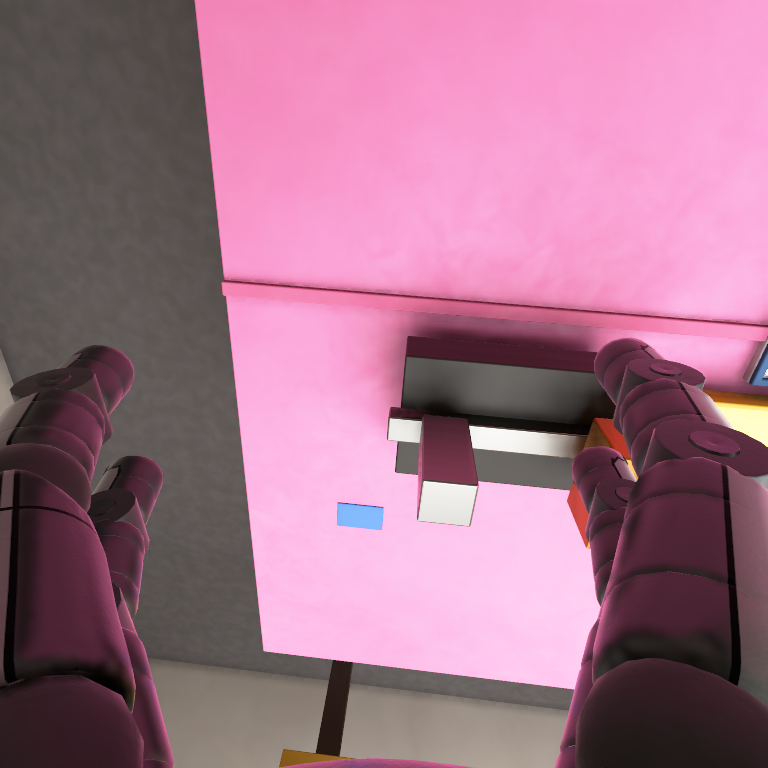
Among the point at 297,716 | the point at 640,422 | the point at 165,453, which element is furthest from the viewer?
the point at 297,716

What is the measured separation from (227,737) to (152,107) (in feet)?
7.452

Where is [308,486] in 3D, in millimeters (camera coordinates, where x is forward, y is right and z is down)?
(561, -96, 130)

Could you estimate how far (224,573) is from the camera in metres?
1.783

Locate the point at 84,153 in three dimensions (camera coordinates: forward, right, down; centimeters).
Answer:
(110.7, -74.9, -57.6)

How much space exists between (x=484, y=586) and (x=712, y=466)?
618 millimetres

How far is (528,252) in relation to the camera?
0.410 meters

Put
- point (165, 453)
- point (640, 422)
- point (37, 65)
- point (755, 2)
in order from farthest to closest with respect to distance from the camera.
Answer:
1. point (165, 453)
2. point (37, 65)
3. point (755, 2)
4. point (640, 422)

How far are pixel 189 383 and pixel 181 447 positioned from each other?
261 mm

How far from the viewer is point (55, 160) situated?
3.675 ft

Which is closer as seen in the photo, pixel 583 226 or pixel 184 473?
pixel 583 226

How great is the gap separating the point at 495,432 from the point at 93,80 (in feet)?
4.121

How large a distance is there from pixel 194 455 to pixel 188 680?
124.8 centimetres

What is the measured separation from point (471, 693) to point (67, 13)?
2692 millimetres

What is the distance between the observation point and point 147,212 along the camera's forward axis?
3.804 ft

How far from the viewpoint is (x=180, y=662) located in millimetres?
2095

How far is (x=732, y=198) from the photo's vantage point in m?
0.376

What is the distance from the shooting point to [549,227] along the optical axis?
0.399 metres

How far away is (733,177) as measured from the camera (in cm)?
36.9

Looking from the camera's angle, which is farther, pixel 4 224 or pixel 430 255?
pixel 4 224

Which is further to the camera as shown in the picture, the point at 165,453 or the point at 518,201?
the point at 165,453

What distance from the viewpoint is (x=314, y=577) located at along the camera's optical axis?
638mm

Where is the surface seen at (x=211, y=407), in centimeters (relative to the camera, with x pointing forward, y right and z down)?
(142.2, -55.4, 7.6)
